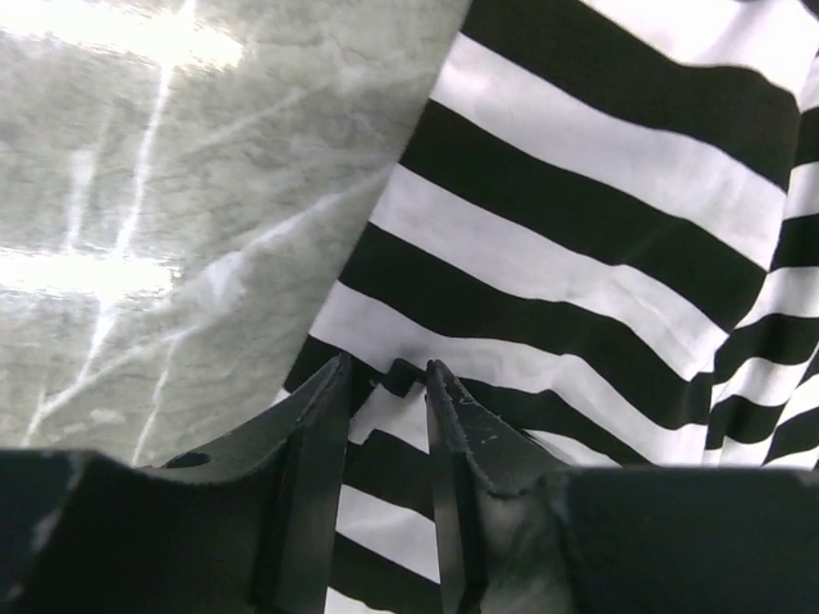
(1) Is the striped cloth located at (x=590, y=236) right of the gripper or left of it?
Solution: right
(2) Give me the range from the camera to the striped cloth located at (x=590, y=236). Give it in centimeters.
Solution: 14.4 centimeters
